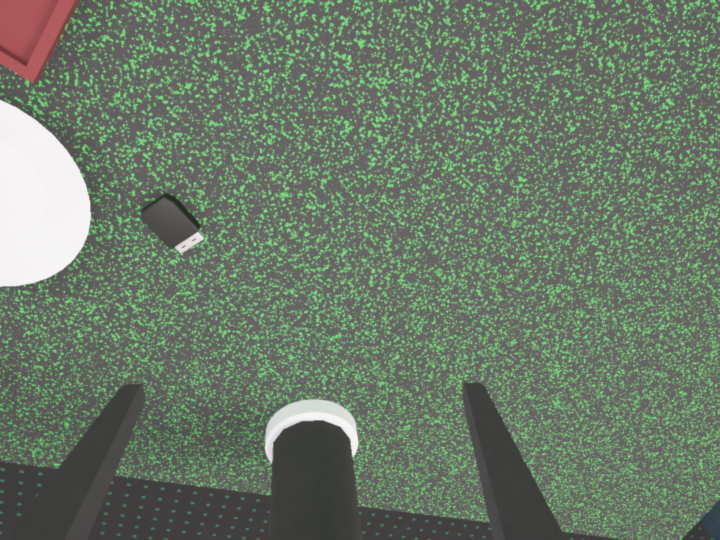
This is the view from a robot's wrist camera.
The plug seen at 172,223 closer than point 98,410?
Yep

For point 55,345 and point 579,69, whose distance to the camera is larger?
Point 55,345

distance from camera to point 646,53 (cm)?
40.6 centimeters

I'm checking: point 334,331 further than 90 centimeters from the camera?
Nope

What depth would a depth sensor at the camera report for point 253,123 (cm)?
40.2 centimeters

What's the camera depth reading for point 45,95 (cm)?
37.8 centimeters

